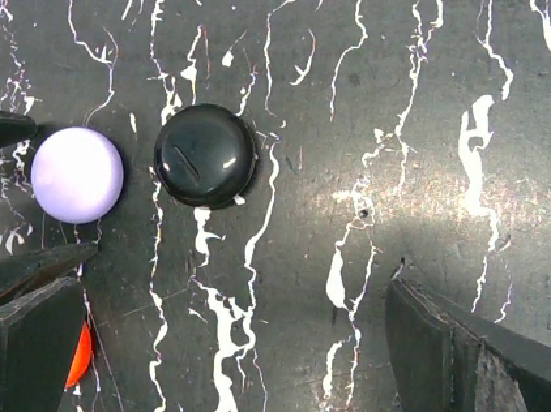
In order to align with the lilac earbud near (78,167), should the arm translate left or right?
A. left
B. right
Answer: A. left
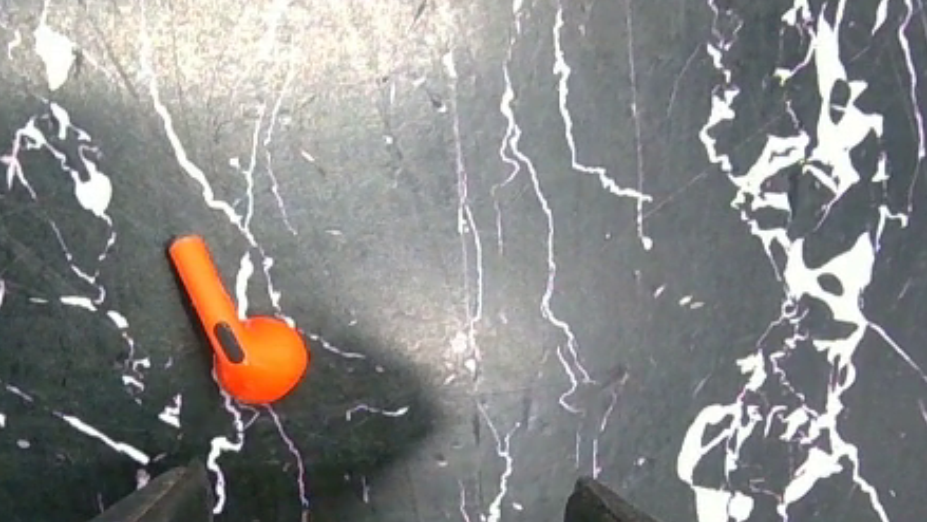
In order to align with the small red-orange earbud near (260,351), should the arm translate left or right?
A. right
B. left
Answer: B. left
